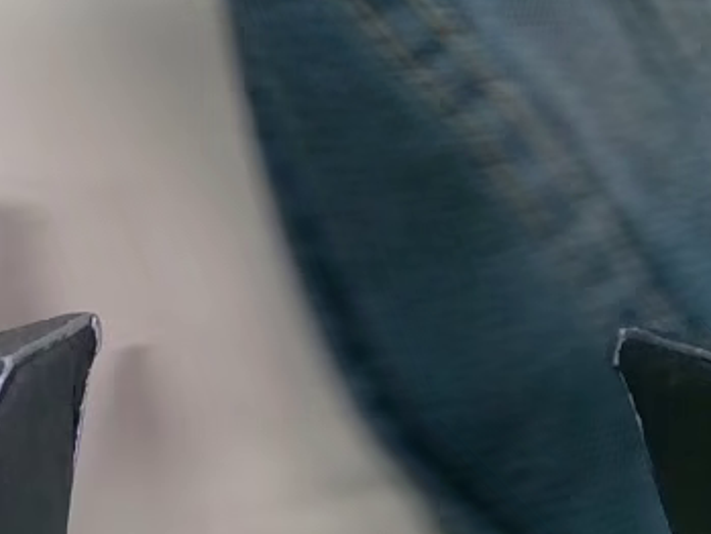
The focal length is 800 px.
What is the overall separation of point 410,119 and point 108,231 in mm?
48

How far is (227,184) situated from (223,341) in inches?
1.00

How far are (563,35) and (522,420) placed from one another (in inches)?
2.45

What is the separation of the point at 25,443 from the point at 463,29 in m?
0.085

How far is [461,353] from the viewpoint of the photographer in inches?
4.48

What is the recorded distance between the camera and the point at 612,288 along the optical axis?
120mm

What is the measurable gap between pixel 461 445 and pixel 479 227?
0.031m

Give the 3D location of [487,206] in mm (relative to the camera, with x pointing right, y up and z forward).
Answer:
(19, 9, 118)

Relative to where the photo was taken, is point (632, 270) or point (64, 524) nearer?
point (64, 524)

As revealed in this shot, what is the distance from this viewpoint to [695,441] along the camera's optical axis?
8.9 centimetres

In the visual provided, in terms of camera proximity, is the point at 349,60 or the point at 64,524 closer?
the point at 64,524

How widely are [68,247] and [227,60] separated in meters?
0.041

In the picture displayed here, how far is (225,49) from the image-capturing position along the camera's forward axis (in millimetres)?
132

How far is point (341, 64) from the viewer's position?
0.389 ft

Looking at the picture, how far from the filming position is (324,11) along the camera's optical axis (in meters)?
0.119

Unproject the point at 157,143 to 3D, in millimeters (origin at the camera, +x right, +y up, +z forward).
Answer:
(-31, 19, 124)

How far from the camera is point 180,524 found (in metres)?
0.109

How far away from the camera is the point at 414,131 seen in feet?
0.387

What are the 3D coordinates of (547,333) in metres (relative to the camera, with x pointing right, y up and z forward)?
(0.027, -0.009, 0.115)

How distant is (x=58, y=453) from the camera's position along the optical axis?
0.088 metres
